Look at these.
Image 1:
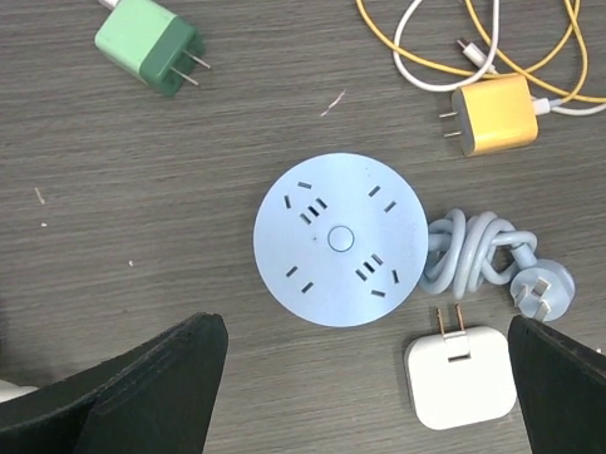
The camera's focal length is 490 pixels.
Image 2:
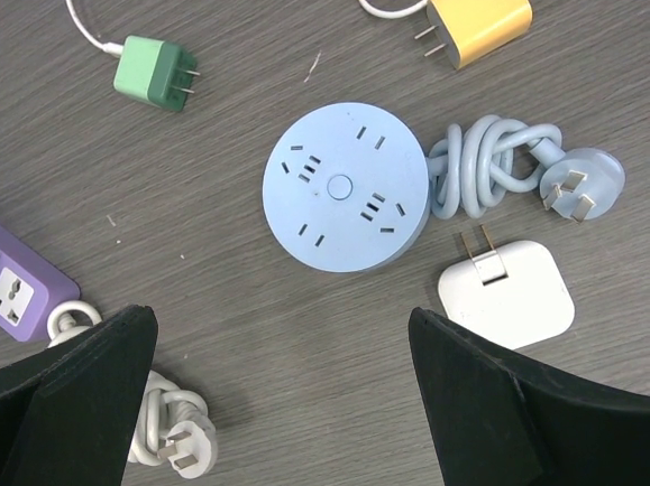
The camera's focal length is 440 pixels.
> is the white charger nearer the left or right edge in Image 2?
Right.
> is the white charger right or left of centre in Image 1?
Right.
